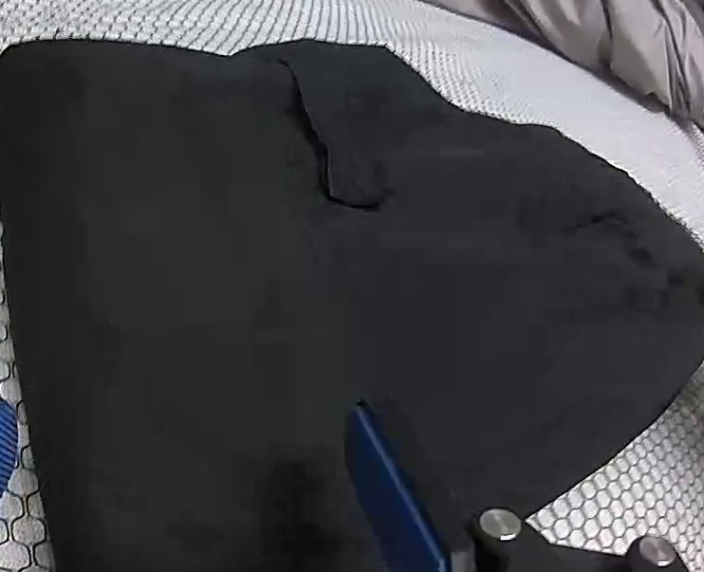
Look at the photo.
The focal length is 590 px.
Q: pixel <101, 29> further from lens than pixel <506, 549>
Yes or no?
A: yes
Q: Work out which of pixel <431, 544> and pixel <402, 448> is closer to the camera.
A: pixel <431, 544>
Q: What's the 3D distance pixel <431, 544> to pixel <101, 29>? (Unit: millimeters)
A: 393
Q: Tell me how far it is between pixel <506, 549> and pixel <448, 531>. (Unit: millimeters)
A: 9
Q: Distance, pixel <402, 448> to pixel <408, 533>? (Unit: millimeters)
A: 20
Q: Please tell me the depth of pixel <448, 531> as seen from the camera. (Unit: millimeters)
A: 81
